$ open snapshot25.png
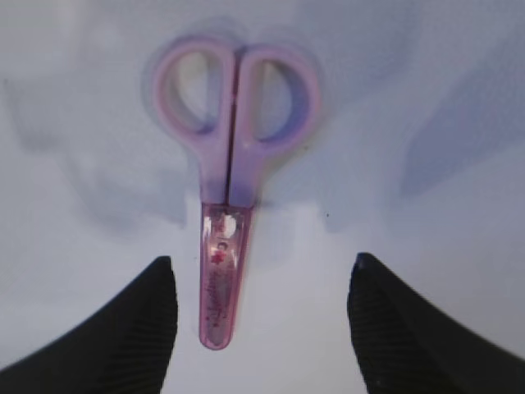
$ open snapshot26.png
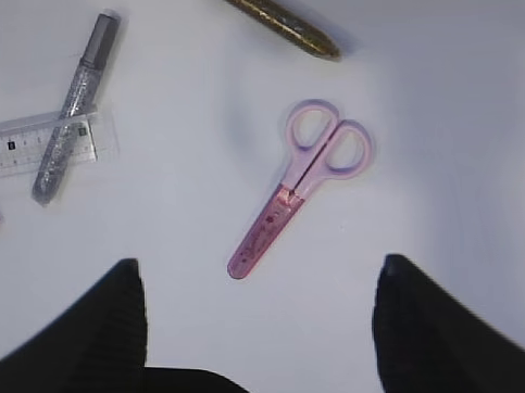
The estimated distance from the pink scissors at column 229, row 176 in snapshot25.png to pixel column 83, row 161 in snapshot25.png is 0.05 m.
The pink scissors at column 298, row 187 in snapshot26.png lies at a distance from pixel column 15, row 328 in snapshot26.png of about 0.23 m.
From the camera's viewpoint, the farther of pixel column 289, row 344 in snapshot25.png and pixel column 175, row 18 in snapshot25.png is pixel column 289, row 344 in snapshot25.png.
